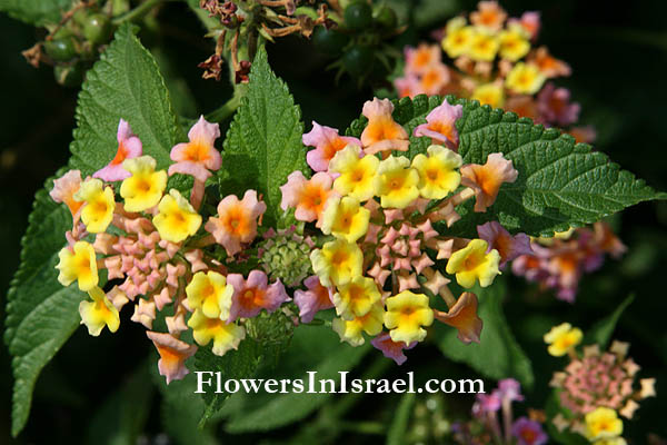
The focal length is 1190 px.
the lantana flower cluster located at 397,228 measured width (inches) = 1.3
